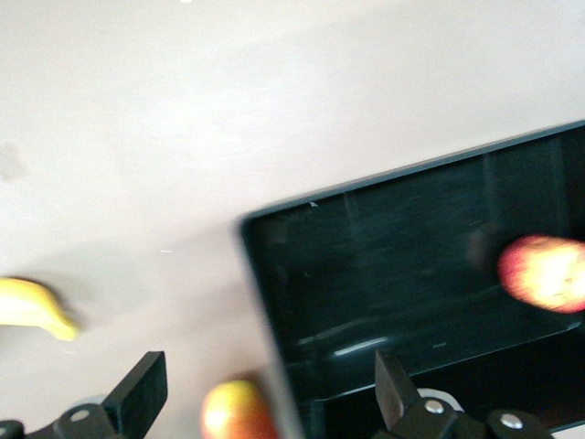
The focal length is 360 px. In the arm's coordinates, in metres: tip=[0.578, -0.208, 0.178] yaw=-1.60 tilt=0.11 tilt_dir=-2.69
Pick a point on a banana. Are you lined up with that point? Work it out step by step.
Banana: pixel (27, 304)
Spot straight below the gripper: (274, 251)
Gap right in the image ≈ -0.222 m
Gap up in the image ≈ -0.034 m
Image right, in the arm's axes = (cos(yaw), sin(yaw)) = (cos(-1.60), sin(-1.60)) = (-0.029, -1.000)
Image up, in the arm's axes = (-sin(yaw), cos(yaw)) = (1.000, -0.029)
Move = gap right × image right + gap up × image up = -0.222 × (-0.029, -1.000) + (-0.034) × (1.000, -0.029) = (-0.028, 0.223) m
Goal = tip + move = (0.578, -0.208) + (-0.028, 0.223) = (0.550, 0.015) m
Distance to move = √((-0.028)² + 0.223²) = 0.225 m
Lined up (within 0.02 m)? 0.225 ≥ 0.02, so no
